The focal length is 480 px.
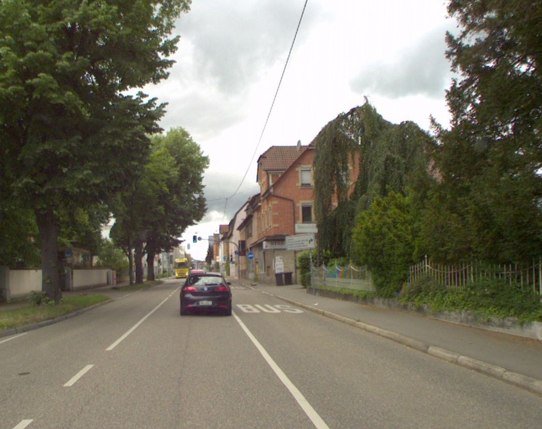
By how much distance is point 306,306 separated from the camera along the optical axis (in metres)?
19.2

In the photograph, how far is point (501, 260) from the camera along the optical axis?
36.6 ft

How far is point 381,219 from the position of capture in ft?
52.8

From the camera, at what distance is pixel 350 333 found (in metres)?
11.6

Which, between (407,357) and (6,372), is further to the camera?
(407,357)

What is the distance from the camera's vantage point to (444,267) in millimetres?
13611

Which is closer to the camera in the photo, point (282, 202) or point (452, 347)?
point (452, 347)

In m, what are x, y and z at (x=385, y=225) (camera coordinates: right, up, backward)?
(3.40, -0.42, -15.92)

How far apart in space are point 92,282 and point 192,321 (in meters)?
31.3

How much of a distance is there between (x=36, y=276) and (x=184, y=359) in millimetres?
22609

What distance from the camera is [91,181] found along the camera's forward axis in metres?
15.4

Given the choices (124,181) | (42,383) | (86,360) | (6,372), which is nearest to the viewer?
(42,383)

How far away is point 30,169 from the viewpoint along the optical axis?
16.9m

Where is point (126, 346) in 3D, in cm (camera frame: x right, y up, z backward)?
(-296, -263, -927)

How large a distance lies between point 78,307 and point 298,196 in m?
25.1

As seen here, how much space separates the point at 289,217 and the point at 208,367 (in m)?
33.4

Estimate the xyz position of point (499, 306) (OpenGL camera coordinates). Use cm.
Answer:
(463, -194, -1084)

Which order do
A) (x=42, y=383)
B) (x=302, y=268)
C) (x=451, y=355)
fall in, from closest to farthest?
1. (x=42, y=383)
2. (x=451, y=355)
3. (x=302, y=268)

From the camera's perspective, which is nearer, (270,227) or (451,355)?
(451,355)

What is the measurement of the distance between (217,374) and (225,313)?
942 cm

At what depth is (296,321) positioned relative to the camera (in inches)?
548

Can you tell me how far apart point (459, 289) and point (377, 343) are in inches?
138

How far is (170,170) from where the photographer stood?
4421 cm
